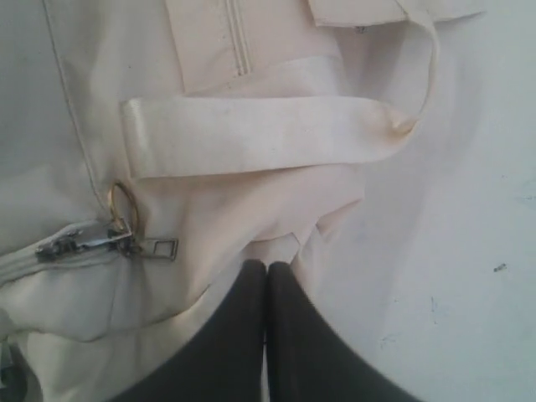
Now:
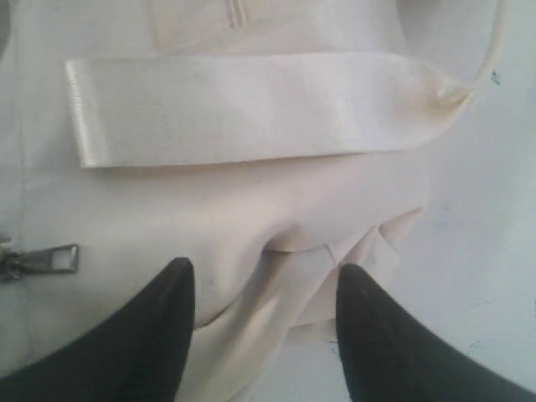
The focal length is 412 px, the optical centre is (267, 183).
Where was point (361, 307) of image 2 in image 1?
on the gripper
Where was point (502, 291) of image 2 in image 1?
[407, 292]
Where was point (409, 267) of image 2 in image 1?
[337, 275]
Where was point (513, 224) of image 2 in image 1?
[414, 238]
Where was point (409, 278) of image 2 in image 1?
[337, 284]
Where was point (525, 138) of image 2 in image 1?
[419, 172]
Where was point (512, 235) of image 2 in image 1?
[413, 246]
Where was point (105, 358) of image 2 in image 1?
on the gripper
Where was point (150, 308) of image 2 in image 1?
on the gripper
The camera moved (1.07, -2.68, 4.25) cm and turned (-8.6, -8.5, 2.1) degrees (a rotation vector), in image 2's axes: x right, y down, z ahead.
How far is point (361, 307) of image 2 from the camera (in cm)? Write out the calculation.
Match in image 1: it moves with the camera, so can't triangulate
Depth by eye ≈ 9.5 cm
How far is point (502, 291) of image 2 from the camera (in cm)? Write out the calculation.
Match in image 1: (407, 292)
Lens distortion: small
Corrected for the turn = (407, 292) rotated by (8.6, 8.5, -2.1) degrees = (477, 226)
Disparity in y = 226 − 291 = -65 px
Pixels from centre = 226 − 183 = 43 px
Depth = (focal length × move down − pixels from centre × move ahead) / disparity = (412 × (-2.68) − 43 × 4.25) / (-65) = (-1104.16 − 182.75) / (-65) = -1286.91 / (-65) = 19.8 cm
